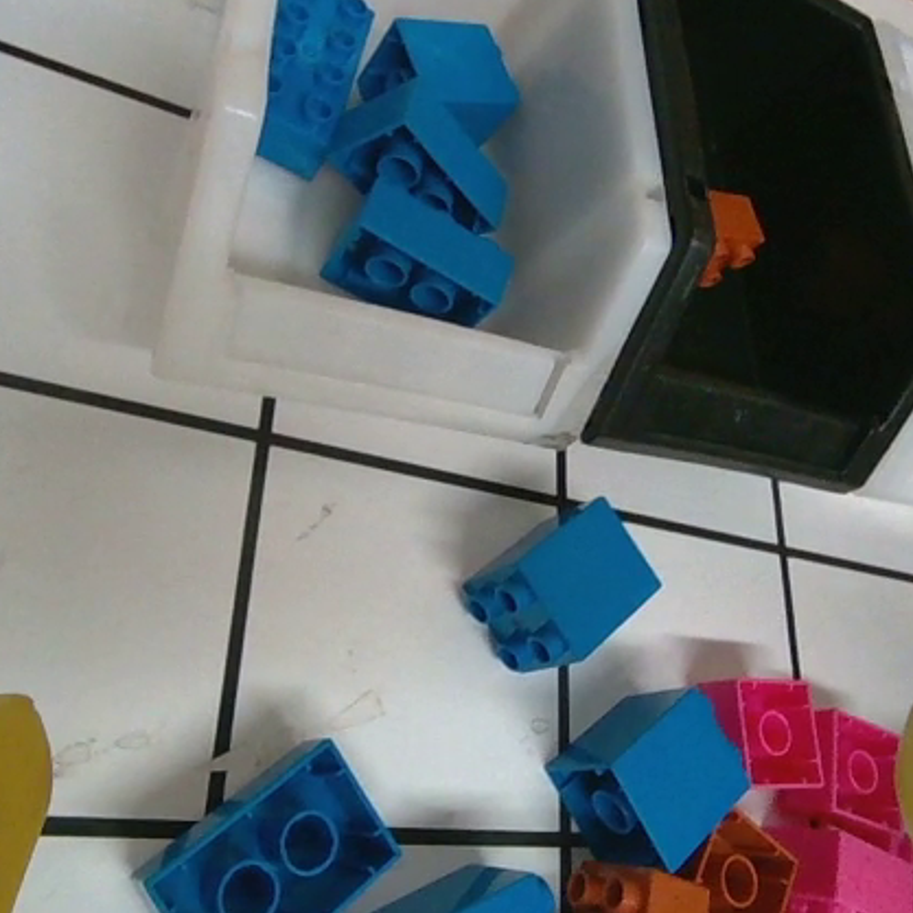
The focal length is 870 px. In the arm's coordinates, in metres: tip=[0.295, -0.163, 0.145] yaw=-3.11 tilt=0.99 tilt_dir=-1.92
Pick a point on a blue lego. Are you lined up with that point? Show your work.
Blue lego: at (552, 598)
Where the gripper would land if it went straight down: (176, 779)
Gap right in the image ≈ 0.086 m
Gap up in the image ≈ 0.046 m
Image right, in the arm's axes = (cos(yaw), sin(yaw)) = (cos(-3.11), sin(-3.11)) = (-1.000, -0.032)
Image up, in the arm's axes = (-sin(yaw), cos(yaw)) = (0.032, -1.000)
Move = gap right × image right + gap up × image up = 0.086 × (-1.000, -0.032) + 0.046 × (0.032, -1.000) = (-0.085, -0.049) m
Target = tip + move = (0.295, -0.163) + (-0.085, -0.049) = (0.210, -0.212) m
Distance to move = √((-0.085)² + (-0.049)²) = 0.098 m
Lined up (within 0.02 m)? 0.098 ≥ 0.02, so no
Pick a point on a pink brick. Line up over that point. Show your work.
Pink brick: at (760, 712)
Where the gripper would land if it went straight down: (176, 779)
Gap right in the image ≈ 0.168 m
Gap up in the image ≈ 0.023 m
Image right, in the arm's axes = (cos(yaw), sin(yaw)) = (cos(-3.11), sin(-3.11)) = (-1.000, -0.032)
Image up, in the arm's axes = (-sin(yaw), cos(yaw)) = (0.032, -1.000)
Move = gap right × image right + gap up × image up = 0.168 × (-1.000, -0.032) + 0.023 × (0.032, -1.000) = (-0.167, -0.028) m
Target = tip + move = (0.295, -0.163) + (-0.167, -0.028) = (0.128, -0.191) m
Distance to move = √((-0.167)² + (-0.028)²) = 0.169 m
Lined up already (within 0.02 m)? 0.169 ≥ 0.02, so no
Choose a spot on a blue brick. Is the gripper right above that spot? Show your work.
Blue brick: at (322, 25)
Where the gripper would land if it went straight down: (176, 779)
Gap right in the image ≈ 0.008 m
Gap up in the image ≈ 0.220 m
Image right, in the arm's axes = (cos(yaw), sin(yaw)) = (cos(-3.11), sin(-3.11)) = (-1.000, -0.032)
Image up, in the arm's axes = (-sin(yaw), cos(yaw)) = (0.032, -1.000)
Move = gap right × image right + gap up × image up = 0.008 × (-1.000, -0.032) + 0.220 × (0.032, -1.000) = (-0.001, -0.220) m
Target = tip + move = (0.295, -0.163) + (-0.001, -0.220) = (0.294, -0.383) m
Distance to move = √((-0.001)² + (-0.220)²) = 0.220 m
Lined up (within 0.02 m)? 0.220 ≥ 0.02, so no
